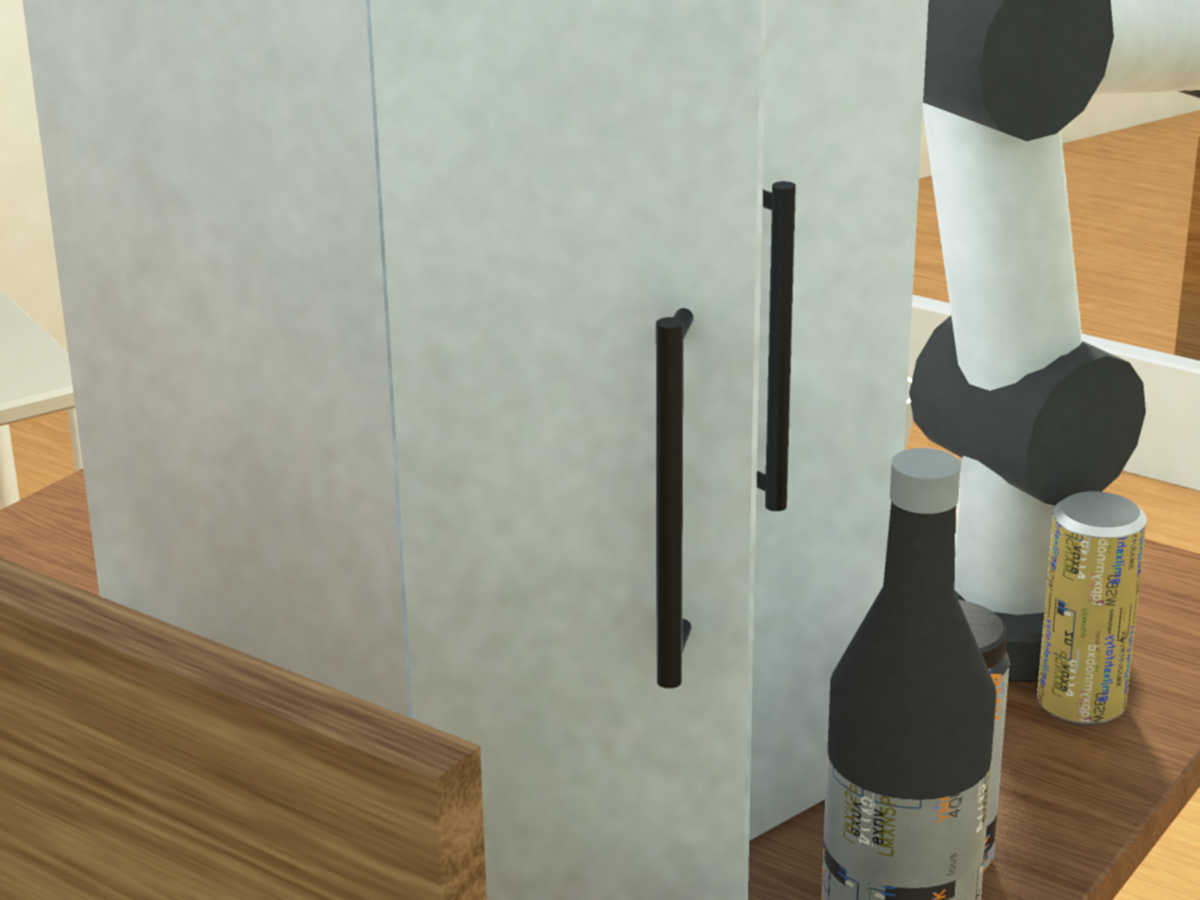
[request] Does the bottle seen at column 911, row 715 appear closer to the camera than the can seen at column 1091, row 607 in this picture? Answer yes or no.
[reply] Yes
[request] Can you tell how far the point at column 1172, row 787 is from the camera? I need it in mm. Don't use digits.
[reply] One thousand two hundred sixty-two millimetres
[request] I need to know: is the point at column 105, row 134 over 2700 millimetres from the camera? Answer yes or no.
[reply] No
